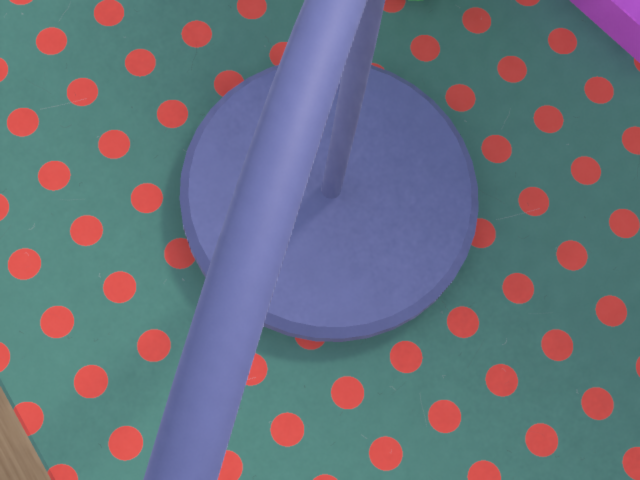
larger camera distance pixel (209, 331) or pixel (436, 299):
pixel (436, 299)
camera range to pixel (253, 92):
0.620 metres
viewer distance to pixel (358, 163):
0.611 metres
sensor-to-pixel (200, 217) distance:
0.594 metres
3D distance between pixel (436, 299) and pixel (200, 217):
0.136 metres
